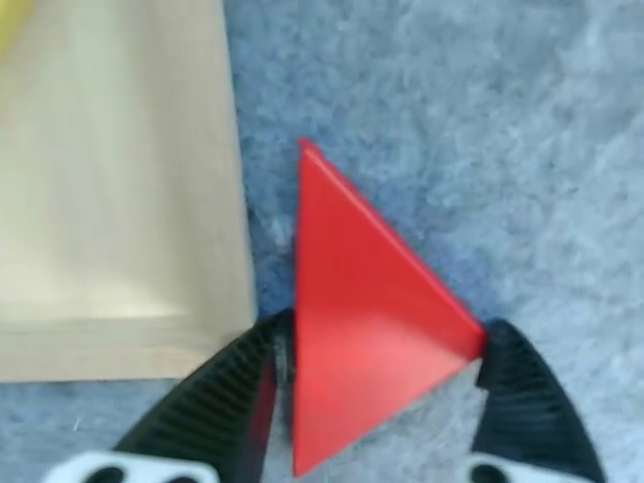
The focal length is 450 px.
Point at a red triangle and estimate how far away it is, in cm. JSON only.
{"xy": [383, 331], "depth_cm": 10.9}
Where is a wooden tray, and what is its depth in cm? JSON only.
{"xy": [126, 277], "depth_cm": 11.1}
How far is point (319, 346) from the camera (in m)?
0.11
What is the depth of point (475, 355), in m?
0.11
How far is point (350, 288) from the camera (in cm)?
10.5
